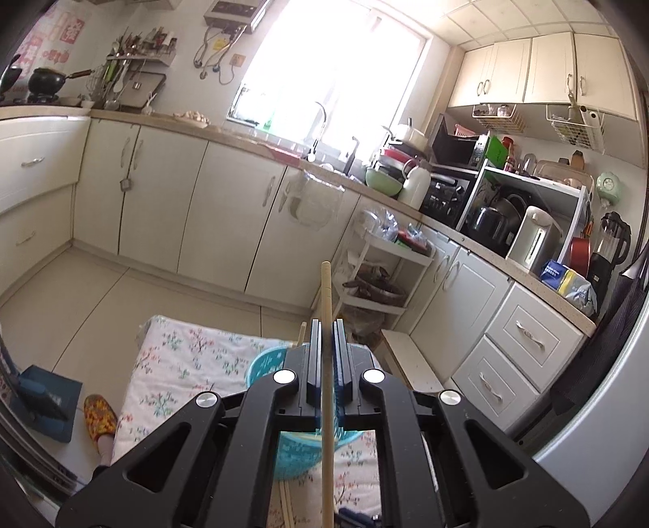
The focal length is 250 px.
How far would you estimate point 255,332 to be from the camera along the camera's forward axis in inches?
44.57

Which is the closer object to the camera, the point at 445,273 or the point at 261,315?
the point at 445,273

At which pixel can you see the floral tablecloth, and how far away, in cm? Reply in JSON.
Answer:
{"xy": [181, 365], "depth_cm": 33.5}

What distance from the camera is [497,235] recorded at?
101.6 centimetres

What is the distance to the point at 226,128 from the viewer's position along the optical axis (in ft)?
4.379

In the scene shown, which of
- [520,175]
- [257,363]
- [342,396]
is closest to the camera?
[342,396]

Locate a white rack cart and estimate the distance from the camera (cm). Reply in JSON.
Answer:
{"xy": [381, 276], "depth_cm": 117.5}

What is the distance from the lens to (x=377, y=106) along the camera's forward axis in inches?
60.04

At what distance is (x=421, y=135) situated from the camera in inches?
52.03

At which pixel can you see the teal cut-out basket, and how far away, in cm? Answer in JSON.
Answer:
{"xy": [264, 365], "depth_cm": 24.6}

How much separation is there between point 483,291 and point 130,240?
1.600 metres

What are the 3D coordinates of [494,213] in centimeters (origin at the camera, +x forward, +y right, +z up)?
(102.1, 85.8, 25.2)

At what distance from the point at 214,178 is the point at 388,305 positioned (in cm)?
96.8

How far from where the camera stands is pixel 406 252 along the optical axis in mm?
1021

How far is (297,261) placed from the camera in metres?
1.223

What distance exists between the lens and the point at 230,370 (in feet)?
1.242

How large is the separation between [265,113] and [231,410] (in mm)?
1703

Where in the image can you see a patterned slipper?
(99,417)

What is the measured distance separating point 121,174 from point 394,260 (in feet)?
4.832

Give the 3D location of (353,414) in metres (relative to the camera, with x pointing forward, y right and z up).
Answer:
(0.067, 0.010, -0.046)

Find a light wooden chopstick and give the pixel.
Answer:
[327,285]

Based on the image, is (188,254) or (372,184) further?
(372,184)
